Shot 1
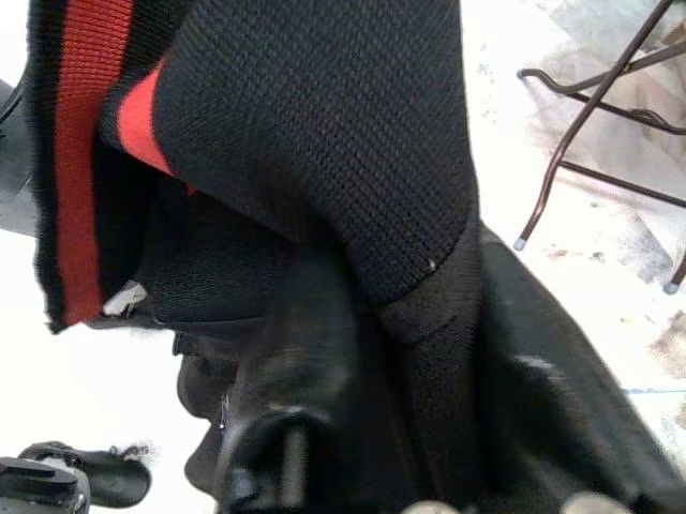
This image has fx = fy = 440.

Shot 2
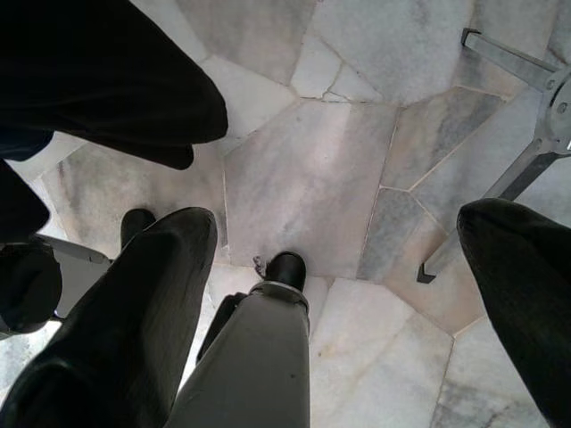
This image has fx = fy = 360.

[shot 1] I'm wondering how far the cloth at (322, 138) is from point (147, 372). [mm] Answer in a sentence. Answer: A straight line from point (147, 372) to the cloth at (322, 138) would be 783 millimeters long.
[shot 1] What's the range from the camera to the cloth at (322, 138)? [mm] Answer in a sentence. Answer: The cloth at (322, 138) is at a depth of 60 millimeters.
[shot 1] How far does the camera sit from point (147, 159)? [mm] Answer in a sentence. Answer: Point (147, 159) appears at a camera distance of 88 millimeters.
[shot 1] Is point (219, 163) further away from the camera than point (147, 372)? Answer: No.
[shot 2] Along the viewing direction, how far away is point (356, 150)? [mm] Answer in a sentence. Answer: Measured from the camera, point (356, 150) is 635 millimeters away.
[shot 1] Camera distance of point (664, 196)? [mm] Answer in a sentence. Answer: Point (664, 196) has a depth from the camera of 1012 millimeters.
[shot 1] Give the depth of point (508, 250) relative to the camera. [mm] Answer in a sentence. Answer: Seen from the camera, point (508, 250) lies at a depth of 73 millimeters.
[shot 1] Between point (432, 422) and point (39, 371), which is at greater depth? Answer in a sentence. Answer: Checking point (432, 422) against point (39, 371), the farther from the camera turns out to be point (39, 371).
